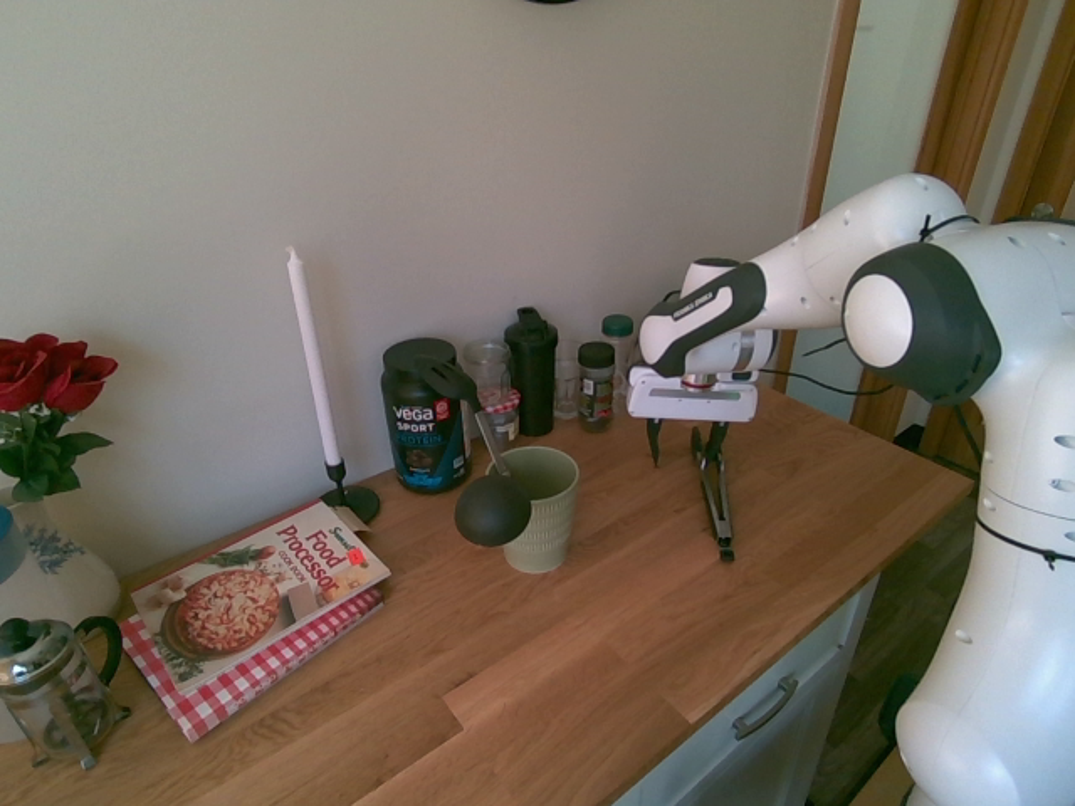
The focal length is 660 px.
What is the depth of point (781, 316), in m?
0.673
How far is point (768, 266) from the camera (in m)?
0.673
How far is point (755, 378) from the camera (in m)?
0.980
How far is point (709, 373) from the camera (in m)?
0.868
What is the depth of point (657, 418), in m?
1.045
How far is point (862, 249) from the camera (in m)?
0.557
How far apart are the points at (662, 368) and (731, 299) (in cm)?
16.7
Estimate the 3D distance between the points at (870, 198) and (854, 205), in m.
0.018
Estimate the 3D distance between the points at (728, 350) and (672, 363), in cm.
7.6
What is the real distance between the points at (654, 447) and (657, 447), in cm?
0.5
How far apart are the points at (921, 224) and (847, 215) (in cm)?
6.2
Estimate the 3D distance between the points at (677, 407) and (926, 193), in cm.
53.2
